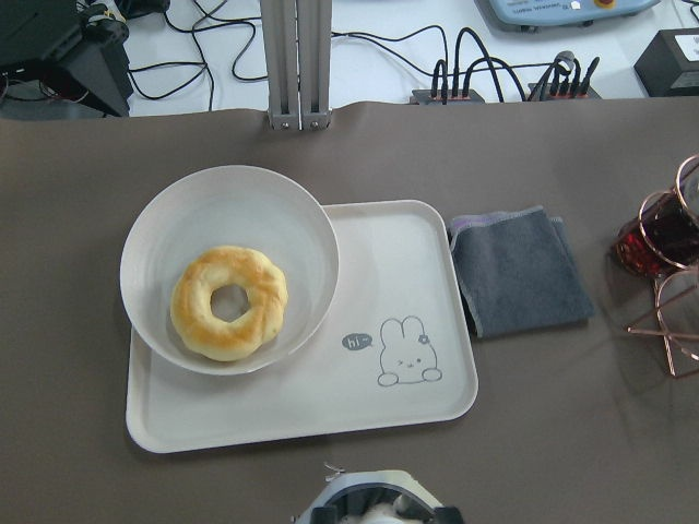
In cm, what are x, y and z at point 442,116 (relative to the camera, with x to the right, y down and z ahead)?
(10.9, -17.5, 59.6)

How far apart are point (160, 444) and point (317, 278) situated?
0.648 feet

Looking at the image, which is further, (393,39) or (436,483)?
(393,39)

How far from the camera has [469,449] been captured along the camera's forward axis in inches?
17.41

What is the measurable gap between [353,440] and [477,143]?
1.165 ft

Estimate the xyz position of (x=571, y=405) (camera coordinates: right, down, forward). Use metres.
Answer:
(0.203, 0.129, 0.464)

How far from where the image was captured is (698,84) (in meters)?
0.73

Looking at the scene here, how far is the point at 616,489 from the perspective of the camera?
1.429ft

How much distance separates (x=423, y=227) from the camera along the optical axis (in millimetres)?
529

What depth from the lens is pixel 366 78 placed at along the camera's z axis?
752 millimetres

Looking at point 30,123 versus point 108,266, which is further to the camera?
point 30,123

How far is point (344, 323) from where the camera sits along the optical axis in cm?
48.2

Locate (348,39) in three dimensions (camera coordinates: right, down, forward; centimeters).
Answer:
(-0.2, -34.7, 78.2)

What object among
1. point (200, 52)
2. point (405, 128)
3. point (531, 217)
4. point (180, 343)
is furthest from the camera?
point (200, 52)

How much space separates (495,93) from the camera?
0.75m

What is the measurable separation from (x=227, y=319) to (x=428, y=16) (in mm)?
614

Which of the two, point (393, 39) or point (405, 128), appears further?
point (393, 39)

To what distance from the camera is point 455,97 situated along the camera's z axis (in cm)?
71.0

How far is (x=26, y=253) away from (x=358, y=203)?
33.1 centimetres

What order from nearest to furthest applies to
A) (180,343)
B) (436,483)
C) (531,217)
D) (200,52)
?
(436,483), (180,343), (531,217), (200,52)

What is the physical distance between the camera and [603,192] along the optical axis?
0.57 meters

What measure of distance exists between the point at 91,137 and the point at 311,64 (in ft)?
0.85

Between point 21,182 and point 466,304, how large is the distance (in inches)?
18.56
